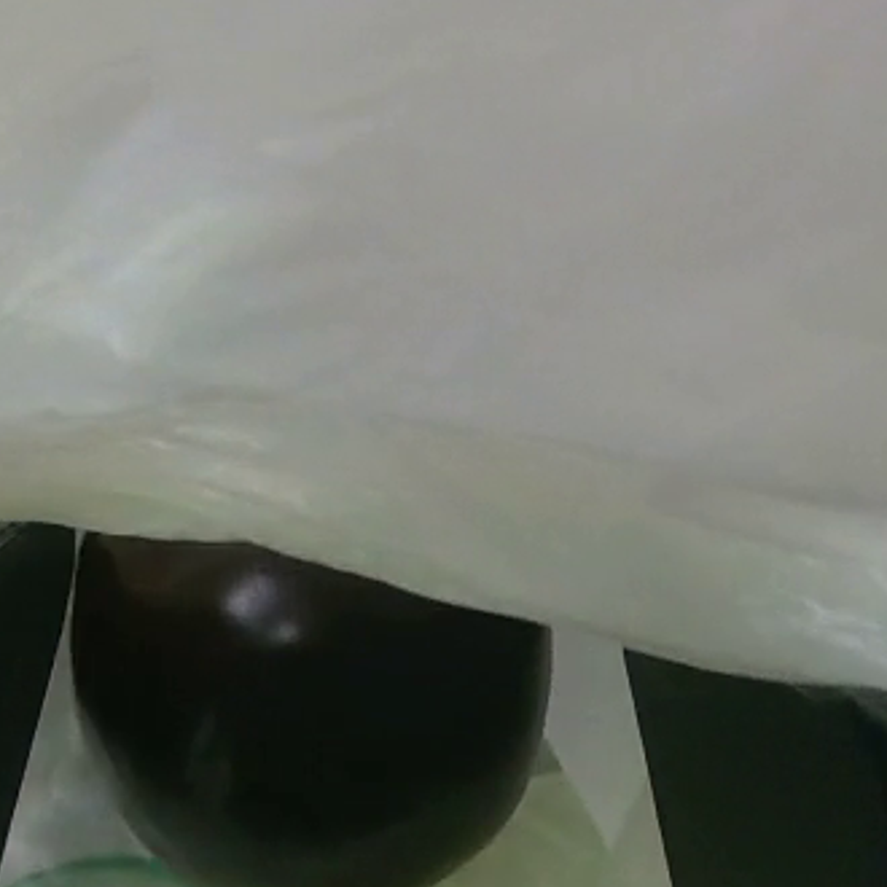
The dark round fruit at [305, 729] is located 3.4 cm from the end effector's fingertips.
